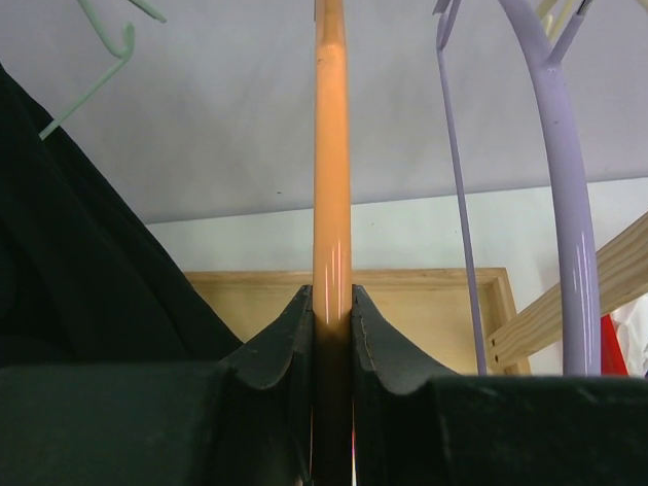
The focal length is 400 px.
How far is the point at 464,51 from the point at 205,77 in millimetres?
318

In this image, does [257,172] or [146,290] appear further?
[257,172]

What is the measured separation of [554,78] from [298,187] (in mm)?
544

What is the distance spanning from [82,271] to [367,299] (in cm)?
28.8

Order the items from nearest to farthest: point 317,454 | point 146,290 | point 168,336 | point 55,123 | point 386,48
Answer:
point 317,454 → point 55,123 → point 146,290 → point 168,336 → point 386,48

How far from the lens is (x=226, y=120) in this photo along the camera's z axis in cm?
54.3

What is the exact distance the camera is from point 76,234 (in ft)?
1.02

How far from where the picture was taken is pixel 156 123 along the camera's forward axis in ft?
1.75

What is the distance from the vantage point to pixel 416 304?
2.035 ft

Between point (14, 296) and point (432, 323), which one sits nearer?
point (14, 296)

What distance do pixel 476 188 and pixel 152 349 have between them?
0.60 m

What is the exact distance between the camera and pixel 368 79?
1.671ft

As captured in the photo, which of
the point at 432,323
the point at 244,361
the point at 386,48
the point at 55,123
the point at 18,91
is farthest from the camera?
the point at 432,323

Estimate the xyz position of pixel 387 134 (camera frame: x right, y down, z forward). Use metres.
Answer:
(0.094, -0.161, 0.596)

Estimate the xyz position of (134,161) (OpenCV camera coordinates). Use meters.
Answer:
(-0.278, -0.120, 0.589)

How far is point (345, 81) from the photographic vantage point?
0.14 metres

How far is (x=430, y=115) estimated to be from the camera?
57.3 centimetres

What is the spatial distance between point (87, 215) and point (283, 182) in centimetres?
37.7

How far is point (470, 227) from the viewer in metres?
0.70

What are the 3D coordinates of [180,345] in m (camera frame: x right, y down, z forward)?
(-0.155, 0.111, 0.434)

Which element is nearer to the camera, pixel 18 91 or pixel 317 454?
pixel 317 454

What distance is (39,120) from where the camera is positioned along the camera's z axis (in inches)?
11.11

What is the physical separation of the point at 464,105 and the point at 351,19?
0.21m
